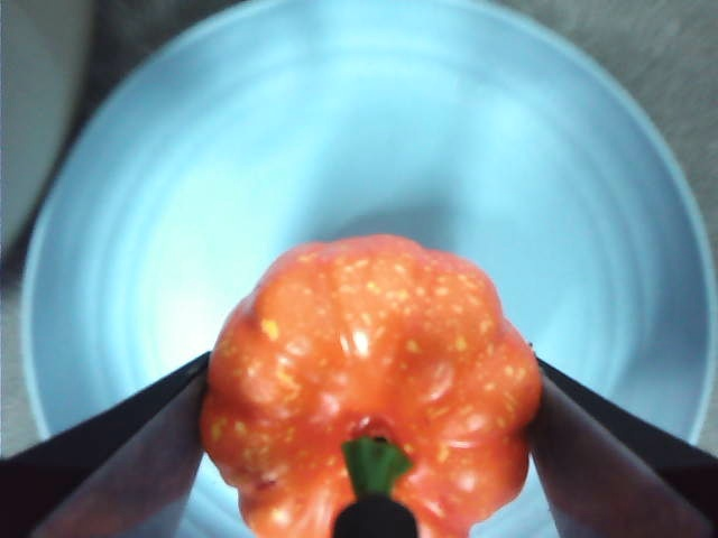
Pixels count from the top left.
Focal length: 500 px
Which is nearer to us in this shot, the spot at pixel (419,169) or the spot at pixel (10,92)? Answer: The spot at pixel (10,92)
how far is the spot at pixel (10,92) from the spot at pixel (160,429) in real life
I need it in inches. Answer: Roughly 3.3 inches
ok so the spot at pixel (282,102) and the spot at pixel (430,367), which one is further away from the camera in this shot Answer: The spot at pixel (282,102)
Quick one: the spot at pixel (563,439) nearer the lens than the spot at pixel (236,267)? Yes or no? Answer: Yes
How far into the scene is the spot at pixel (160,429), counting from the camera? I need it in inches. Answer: Roughly 4.0 inches
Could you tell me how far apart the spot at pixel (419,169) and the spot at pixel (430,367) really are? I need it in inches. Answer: Roughly 3.4 inches
